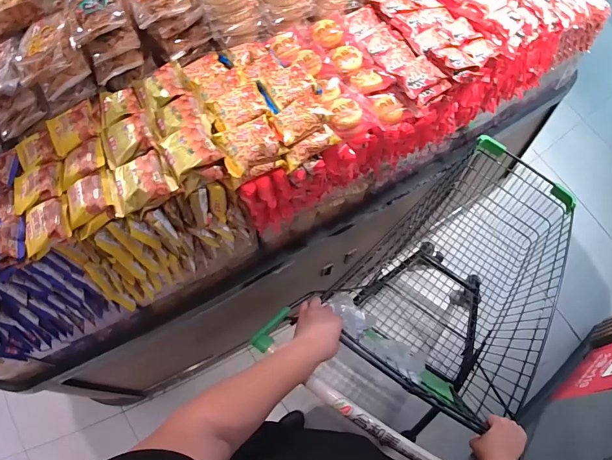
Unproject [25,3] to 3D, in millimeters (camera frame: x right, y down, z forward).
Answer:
(-539, -383, 509)

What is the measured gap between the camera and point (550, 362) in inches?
54.42

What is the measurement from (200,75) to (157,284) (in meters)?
0.381

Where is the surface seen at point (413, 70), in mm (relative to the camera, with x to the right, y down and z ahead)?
(190, -279, 646)

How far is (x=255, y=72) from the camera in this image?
2.072 feet

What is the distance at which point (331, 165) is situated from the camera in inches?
25.94

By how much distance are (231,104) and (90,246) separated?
314mm

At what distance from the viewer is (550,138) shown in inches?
79.08

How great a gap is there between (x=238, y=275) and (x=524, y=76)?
0.885 m

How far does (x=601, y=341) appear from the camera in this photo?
132.6 centimetres

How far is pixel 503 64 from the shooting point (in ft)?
2.427

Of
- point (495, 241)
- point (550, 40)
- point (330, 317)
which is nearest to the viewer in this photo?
point (330, 317)

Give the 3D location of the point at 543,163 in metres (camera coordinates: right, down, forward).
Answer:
(1.317, -0.327, 1.902)

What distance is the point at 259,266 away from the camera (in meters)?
0.969

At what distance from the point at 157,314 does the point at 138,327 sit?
2.51 inches

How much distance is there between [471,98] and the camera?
77.3 centimetres

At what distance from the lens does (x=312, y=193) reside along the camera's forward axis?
71.2cm

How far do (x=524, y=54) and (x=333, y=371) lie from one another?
1.294 m

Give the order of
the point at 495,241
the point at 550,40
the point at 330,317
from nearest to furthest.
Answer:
the point at 330,317
the point at 550,40
the point at 495,241

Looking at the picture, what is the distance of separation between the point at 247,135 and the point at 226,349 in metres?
1.060

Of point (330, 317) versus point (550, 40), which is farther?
point (550, 40)

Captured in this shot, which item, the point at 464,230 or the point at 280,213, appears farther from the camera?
the point at 464,230

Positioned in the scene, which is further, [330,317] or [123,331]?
[123,331]
